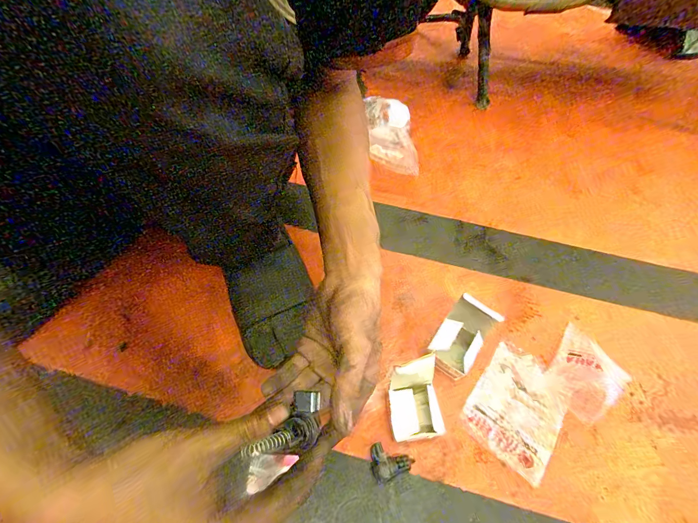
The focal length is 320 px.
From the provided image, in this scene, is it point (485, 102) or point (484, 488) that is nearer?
point (484, 488)

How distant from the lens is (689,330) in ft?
1.58

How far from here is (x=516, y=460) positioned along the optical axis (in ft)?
1.25

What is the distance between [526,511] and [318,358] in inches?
11.76

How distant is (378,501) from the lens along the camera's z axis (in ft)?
1.17

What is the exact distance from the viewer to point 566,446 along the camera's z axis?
389 mm

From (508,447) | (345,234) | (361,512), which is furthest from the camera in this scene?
(508,447)

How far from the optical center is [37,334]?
0.980 feet

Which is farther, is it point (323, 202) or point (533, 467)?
point (533, 467)

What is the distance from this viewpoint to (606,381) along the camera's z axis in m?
0.41

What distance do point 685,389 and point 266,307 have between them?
22.45 inches

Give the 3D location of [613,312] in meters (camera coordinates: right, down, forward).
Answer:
(0.408, 0.078, 0.499)

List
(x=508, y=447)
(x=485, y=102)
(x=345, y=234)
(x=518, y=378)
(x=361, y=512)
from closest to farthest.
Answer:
(x=345, y=234)
(x=361, y=512)
(x=508, y=447)
(x=518, y=378)
(x=485, y=102)

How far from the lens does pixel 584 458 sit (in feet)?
1.26

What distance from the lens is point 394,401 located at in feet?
1.26

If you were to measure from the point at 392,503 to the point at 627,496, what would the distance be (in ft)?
0.89

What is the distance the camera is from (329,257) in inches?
12.01

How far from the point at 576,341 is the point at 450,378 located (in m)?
0.20

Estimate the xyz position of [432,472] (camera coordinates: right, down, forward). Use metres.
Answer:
(0.096, 0.244, 0.373)

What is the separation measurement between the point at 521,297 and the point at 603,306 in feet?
0.43

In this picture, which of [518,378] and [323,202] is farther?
[518,378]

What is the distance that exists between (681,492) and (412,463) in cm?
30.9

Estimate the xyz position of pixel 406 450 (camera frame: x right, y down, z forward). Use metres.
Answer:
(0.068, 0.222, 0.380)
